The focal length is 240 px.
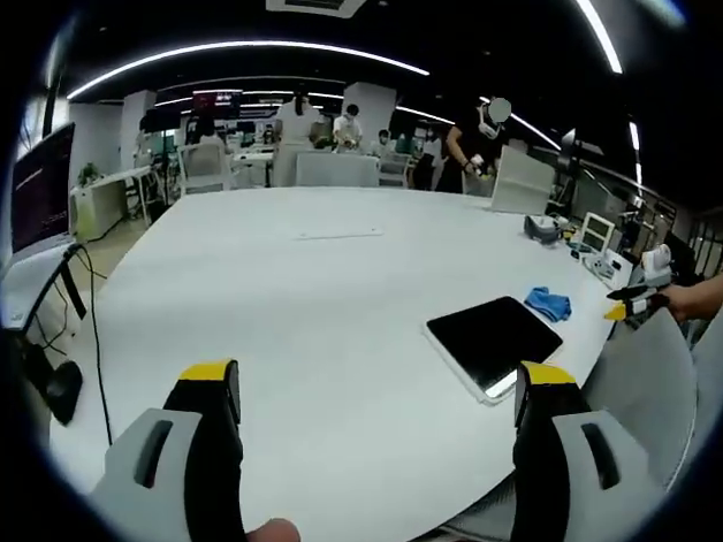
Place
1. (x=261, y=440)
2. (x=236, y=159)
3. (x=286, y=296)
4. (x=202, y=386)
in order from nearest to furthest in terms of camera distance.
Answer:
(x=202, y=386) < (x=261, y=440) < (x=286, y=296) < (x=236, y=159)

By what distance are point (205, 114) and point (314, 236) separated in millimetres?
3031

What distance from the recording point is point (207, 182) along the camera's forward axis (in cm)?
171.3

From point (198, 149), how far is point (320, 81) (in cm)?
363.9

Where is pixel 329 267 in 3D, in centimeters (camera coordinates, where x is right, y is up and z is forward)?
(-6.5, 0.7, 50.3)

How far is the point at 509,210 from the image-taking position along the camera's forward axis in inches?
50.23

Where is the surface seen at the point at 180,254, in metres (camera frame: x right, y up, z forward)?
(-0.452, 0.038, 0.483)

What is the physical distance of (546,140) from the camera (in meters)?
3.767

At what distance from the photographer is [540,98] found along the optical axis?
2.901 meters

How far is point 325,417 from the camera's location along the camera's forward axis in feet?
0.735

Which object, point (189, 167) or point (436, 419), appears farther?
point (189, 167)

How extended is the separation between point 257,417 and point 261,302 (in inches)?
8.14

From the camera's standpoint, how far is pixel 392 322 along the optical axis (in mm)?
370

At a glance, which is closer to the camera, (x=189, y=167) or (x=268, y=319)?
(x=268, y=319)

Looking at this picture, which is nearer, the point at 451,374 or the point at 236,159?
the point at 451,374

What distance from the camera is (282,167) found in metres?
2.066

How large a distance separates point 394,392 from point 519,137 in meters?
5.948

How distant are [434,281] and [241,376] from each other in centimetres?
40.2

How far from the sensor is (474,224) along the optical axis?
93.8cm

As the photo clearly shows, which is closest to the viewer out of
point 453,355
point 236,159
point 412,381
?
point 412,381

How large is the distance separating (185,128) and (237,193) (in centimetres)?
270.1

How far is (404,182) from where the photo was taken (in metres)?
3.865

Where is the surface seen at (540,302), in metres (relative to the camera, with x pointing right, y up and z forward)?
(0.388, -0.070, 0.424)
